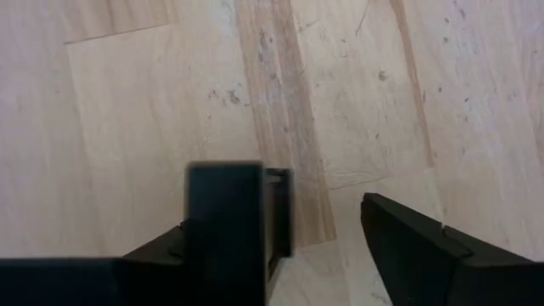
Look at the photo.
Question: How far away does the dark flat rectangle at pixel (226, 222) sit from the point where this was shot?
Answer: The dark flat rectangle at pixel (226, 222) sits about 53 mm away.

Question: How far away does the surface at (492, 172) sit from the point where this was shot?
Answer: The surface at (492, 172) sits about 121 mm away.

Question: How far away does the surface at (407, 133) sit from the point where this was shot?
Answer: The surface at (407, 133) sits about 119 mm away.

